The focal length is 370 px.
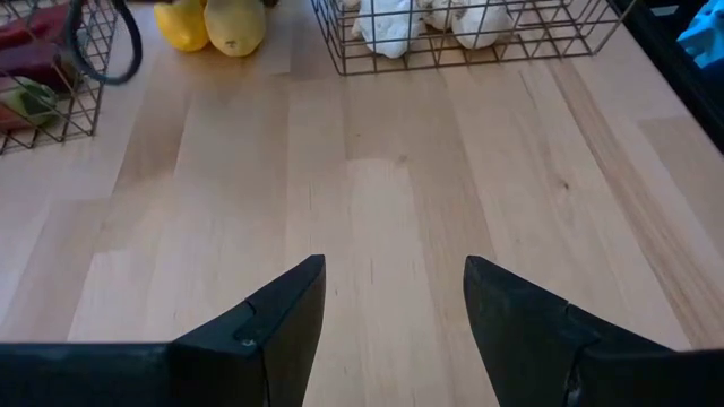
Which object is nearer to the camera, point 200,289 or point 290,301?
point 290,301

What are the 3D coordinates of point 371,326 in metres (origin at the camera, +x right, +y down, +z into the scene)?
(0.004, 0.073, 0.224)

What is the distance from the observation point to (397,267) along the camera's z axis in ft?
0.792

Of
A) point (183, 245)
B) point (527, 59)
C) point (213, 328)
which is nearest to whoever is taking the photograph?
point (213, 328)

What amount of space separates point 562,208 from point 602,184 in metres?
0.038

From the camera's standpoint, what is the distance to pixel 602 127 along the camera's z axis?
0.289 metres

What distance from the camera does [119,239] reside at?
0.873ft

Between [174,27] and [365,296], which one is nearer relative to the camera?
[365,296]

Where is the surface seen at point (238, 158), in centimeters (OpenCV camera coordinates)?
(-10.3, -3.9, 29.6)

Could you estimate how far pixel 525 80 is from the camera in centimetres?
32.0

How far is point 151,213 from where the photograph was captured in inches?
10.86

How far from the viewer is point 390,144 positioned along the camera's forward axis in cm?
29.4

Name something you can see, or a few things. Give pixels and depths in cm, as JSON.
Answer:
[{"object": "wooden tabletop", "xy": [385, 204], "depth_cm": 26.6}]

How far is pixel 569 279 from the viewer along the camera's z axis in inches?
9.05

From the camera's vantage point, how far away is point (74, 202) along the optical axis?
28.6 cm

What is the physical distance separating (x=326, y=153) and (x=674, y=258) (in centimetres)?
24.9

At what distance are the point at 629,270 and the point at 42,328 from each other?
1.244 ft

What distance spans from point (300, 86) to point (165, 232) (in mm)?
169
